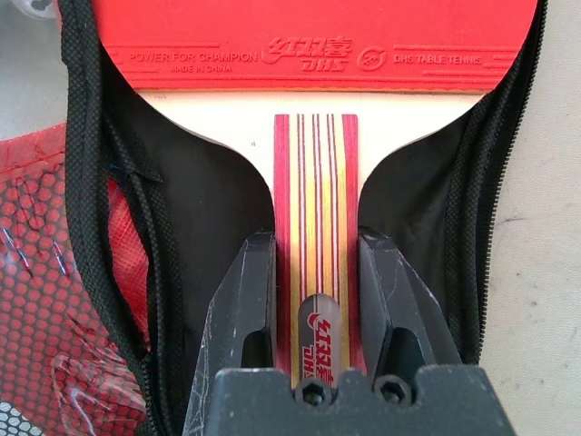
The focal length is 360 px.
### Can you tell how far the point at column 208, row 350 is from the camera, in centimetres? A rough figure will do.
7 cm

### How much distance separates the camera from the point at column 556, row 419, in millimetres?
137 mm

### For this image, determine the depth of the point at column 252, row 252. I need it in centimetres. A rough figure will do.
10 cm

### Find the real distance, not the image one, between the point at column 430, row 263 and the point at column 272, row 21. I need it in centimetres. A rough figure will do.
10 cm

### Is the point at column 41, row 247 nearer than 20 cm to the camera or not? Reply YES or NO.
YES

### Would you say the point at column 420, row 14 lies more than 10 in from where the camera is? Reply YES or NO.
NO

